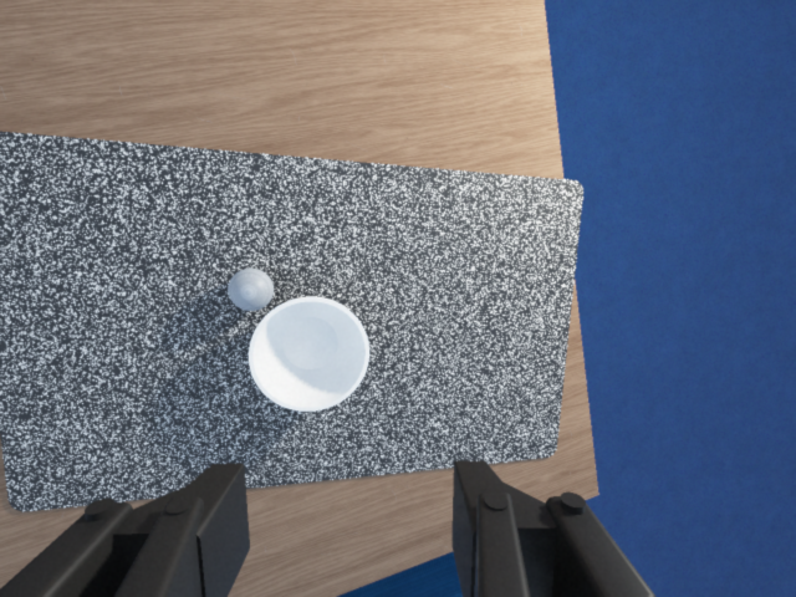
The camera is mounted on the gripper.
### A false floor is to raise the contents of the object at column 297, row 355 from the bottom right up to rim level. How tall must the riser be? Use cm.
4.3

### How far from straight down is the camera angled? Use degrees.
16

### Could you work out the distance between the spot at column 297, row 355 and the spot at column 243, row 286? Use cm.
9.4

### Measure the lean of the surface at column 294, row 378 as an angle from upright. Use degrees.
42

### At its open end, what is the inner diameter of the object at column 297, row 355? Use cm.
10.1

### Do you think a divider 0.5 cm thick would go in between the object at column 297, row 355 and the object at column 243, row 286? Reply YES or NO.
YES

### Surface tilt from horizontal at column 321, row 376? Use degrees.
45

